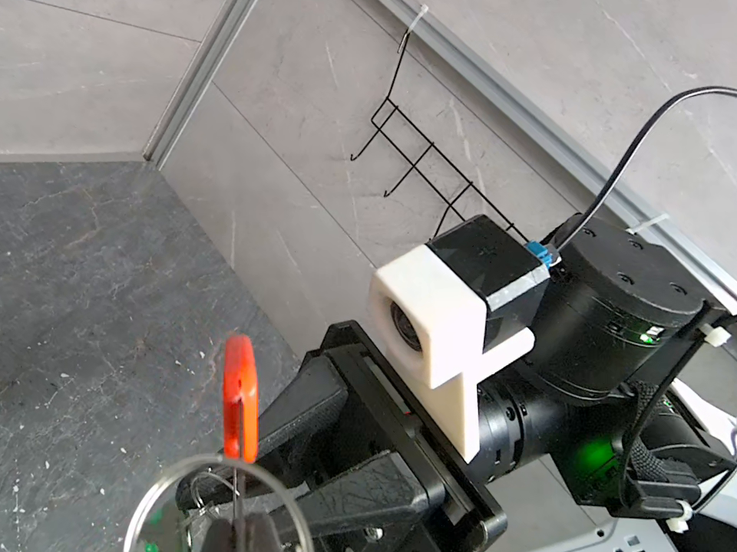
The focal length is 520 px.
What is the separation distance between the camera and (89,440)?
1.670 feet

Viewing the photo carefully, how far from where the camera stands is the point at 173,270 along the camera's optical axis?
2.553 ft

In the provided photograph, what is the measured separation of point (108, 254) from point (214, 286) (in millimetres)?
187

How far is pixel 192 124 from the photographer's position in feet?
3.08

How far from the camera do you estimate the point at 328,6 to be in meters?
0.80

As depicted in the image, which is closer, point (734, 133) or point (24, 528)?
point (24, 528)

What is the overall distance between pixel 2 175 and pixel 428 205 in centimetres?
62.7

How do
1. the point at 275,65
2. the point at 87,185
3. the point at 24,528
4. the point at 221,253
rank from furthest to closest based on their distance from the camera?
the point at 221,253 → the point at 275,65 → the point at 87,185 → the point at 24,528

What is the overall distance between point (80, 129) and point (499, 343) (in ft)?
2.68

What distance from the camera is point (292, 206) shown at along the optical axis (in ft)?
2.93

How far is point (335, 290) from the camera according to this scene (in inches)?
35.07

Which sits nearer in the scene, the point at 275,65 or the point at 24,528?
the point at 24,528

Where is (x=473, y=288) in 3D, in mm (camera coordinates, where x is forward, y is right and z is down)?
(170, 29, 3)

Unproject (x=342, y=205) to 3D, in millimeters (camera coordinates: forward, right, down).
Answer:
(860, -50, -111)

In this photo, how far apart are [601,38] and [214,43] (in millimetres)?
575

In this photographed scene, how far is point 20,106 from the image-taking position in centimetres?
64.6

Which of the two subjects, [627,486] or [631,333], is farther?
[627,486]

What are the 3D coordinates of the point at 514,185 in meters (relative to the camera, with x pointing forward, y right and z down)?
(0.758, 0.183, -0.115)

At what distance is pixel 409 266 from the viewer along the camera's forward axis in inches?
7.10

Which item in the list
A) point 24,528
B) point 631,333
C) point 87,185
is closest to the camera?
point 631,333

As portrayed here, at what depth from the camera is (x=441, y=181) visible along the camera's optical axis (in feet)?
2.60

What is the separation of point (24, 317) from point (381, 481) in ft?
1.74

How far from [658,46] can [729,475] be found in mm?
472
